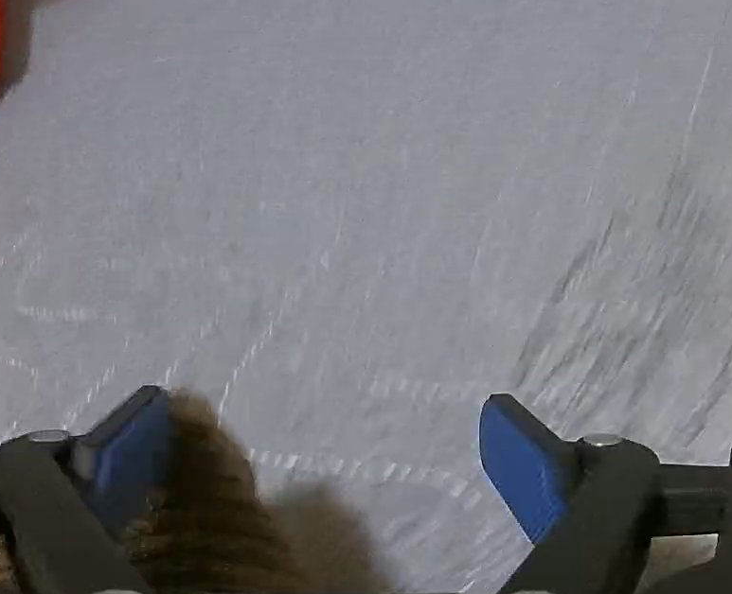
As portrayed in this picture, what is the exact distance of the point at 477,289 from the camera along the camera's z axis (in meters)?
0.26

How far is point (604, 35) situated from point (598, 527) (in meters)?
0.33

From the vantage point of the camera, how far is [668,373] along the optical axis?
208 millimetres

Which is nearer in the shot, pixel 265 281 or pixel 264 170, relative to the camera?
pixel 265 281

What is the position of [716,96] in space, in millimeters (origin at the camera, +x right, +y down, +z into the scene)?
(158, -87, 281)

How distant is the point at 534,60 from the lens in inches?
13.59

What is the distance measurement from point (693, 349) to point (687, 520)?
142 millimetres

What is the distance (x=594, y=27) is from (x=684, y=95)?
80mm

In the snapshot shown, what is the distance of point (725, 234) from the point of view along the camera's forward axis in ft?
0.77

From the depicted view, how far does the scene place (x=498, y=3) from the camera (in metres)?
0.40

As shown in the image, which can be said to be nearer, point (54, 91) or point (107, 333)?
point (107, 333)

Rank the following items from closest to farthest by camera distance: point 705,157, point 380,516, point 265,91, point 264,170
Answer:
1. point 380,516
2. point 705,157
3. point 264,170
4. point 265,91

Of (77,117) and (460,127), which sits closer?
(460,127)

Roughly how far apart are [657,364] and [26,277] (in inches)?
13.09

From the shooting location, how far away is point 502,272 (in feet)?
0.85

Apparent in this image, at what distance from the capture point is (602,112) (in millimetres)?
300

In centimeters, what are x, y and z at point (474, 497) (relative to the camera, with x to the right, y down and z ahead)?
(3.3, 6.1, 20.6)

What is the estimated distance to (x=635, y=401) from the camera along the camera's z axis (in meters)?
0.21

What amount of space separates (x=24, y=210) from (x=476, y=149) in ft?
0.99

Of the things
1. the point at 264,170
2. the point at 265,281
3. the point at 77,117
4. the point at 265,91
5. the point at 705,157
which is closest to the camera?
the point at 705,157

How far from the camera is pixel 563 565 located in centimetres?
6.8

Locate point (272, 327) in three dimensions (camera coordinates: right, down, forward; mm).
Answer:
(-38, 12, 283)

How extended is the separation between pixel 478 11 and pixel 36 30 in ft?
1.96
